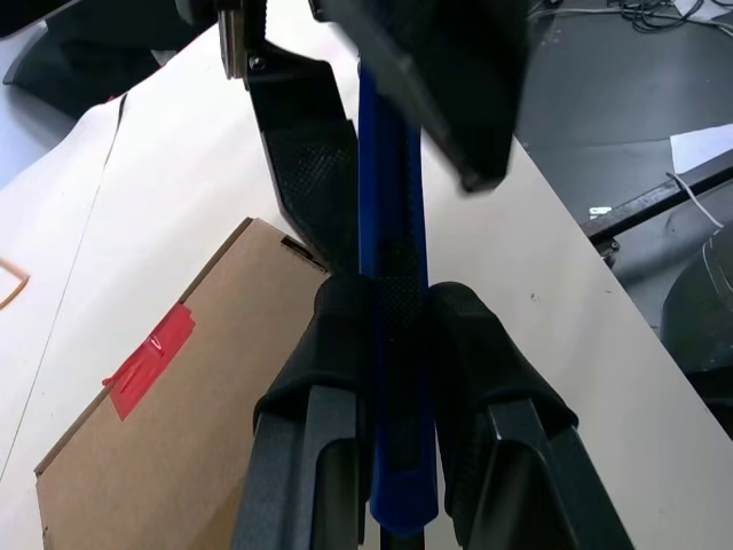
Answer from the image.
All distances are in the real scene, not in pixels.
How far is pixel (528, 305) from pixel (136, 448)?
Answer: 0.175 m.
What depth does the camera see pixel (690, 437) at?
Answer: 0.155 m.
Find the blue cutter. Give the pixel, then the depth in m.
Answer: (389, 287), 0.094 m
